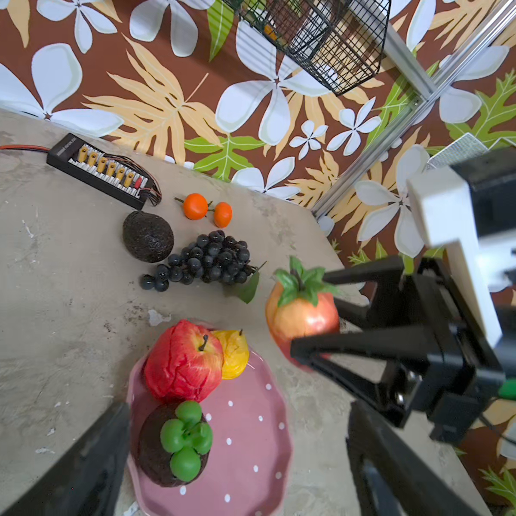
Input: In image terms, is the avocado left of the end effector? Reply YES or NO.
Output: YES
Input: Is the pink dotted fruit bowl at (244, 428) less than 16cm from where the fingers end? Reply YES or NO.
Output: NO
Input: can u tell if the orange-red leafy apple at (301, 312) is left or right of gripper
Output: Compared with the jaws, the orange-red leafy apple at (301, 312) is off to the right.
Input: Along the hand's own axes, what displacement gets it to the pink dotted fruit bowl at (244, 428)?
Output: In the end effector's own frame, reaching the pink dotted fruit bowl at (244, 428) takes a move of 0.5cm to the right, 21.9cm down and 14.4cm forward.
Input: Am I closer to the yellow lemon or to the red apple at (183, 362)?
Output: In the comparison of the yellow lemon and the red apple at (183, 362), the gripper's nearest is the red apple.
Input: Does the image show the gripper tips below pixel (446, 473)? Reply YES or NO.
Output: NO.
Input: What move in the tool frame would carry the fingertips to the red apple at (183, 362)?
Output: In the tool frame, the offset from the fingertips to the red apple at (183, 362) is 4.9cm to the left, 10.7cm down and 12.6cm forward.
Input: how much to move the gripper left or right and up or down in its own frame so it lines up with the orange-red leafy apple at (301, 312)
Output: To line the gripper up with the orange-red leafy apple at (301, 312) in its own frame, it should move 4.1cm to the right and 2.9cm down.
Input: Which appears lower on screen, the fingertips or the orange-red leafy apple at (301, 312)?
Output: The fingertips are lower in the picture.
